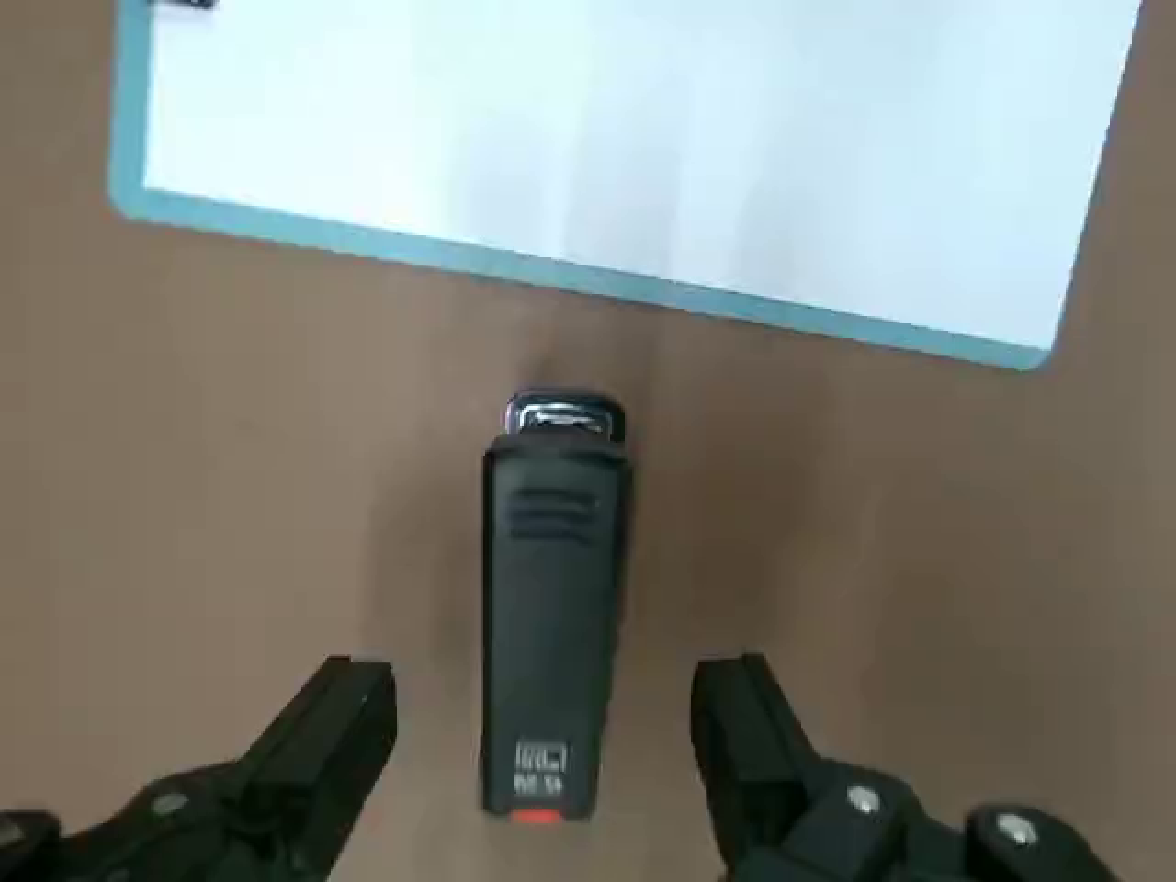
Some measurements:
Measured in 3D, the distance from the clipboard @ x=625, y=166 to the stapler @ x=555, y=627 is 14.2cm.
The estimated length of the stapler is 12.7cm.
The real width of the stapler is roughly 3.6cm.
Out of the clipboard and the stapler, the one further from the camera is the clipboard.
